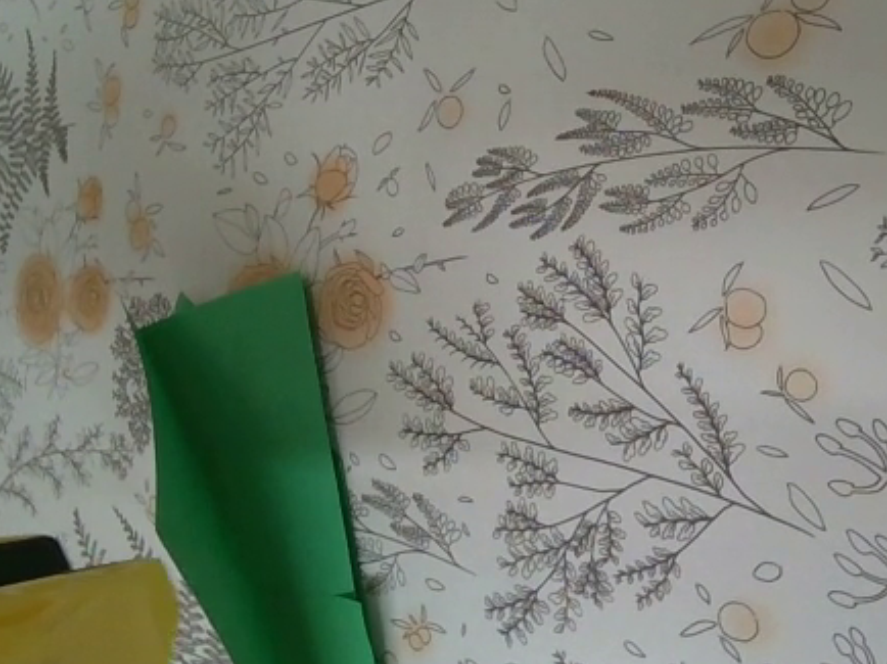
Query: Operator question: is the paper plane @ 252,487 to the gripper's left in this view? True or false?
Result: True.
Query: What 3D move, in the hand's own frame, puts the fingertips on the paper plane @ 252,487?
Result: Left 9.1 cm, down 9.1 cm, forward 13.9 cm.
